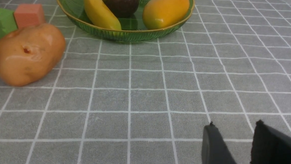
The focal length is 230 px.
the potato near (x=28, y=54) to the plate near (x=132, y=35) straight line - 15.7 centimeters.
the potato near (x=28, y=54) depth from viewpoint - 26.8 centimeters.
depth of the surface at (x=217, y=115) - 28.3 centimeters.
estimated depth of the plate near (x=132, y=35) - 36.2 centimeters.
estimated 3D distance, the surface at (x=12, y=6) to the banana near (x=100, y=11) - 19.6 centimeters.
